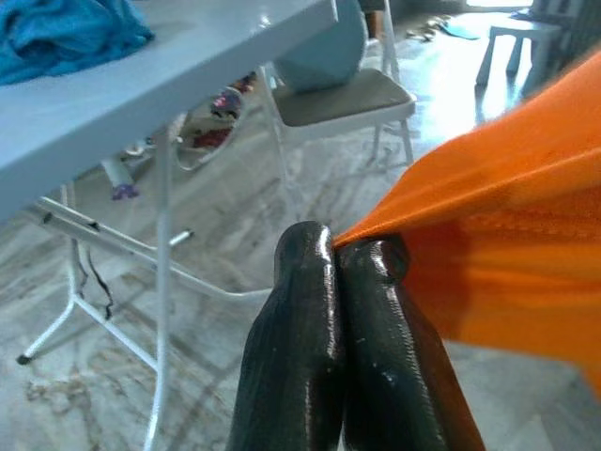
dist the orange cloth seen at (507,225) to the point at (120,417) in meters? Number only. 1.015
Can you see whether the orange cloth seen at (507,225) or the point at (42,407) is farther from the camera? point at (42,407)
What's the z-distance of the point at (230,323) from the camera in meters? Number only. 1.029
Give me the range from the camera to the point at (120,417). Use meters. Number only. 0.875
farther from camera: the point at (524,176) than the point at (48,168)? No
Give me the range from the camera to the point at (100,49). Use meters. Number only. 0.495
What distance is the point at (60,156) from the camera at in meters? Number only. 0.366
